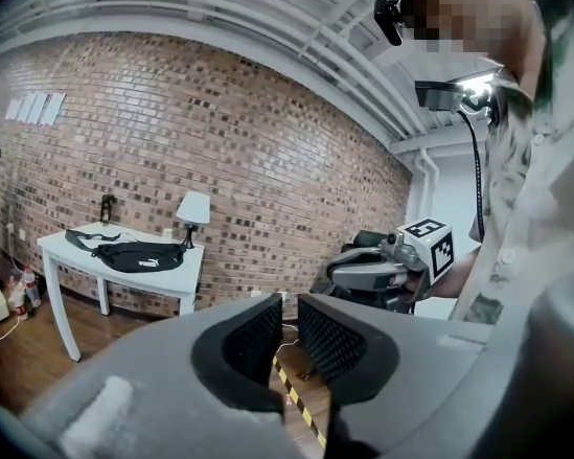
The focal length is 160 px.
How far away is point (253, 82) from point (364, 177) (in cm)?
151.7

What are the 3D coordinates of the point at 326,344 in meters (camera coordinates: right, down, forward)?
(0.022, 0.066, 0.079)

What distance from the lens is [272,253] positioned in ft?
4.396

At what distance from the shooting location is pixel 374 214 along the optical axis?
6.186 ft

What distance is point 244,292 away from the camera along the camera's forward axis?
128.9 centimetres

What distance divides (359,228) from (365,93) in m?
1.522

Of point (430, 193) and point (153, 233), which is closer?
point (153, 233)

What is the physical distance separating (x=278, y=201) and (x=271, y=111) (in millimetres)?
767

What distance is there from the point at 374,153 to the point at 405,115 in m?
0.594

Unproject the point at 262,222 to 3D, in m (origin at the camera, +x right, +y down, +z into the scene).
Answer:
(-0.193, -0.058, 1.254)

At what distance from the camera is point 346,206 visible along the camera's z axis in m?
1.629

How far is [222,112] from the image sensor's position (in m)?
0.948

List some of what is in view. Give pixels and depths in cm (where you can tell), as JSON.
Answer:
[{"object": "white worktop", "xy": [66, 249]}, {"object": "long brick wall", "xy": [222, 132], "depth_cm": 98.5}, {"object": "lamp", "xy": [193, 207], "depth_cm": 86.1}, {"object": "bag", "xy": [137, 257]}]

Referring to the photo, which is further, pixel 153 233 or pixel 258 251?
pixel 258 251

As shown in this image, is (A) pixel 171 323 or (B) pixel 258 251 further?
(B) pixel 258 251

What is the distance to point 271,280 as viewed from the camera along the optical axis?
1.382 metres

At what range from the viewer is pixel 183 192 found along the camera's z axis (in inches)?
37.89

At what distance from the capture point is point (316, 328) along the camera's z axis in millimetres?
91
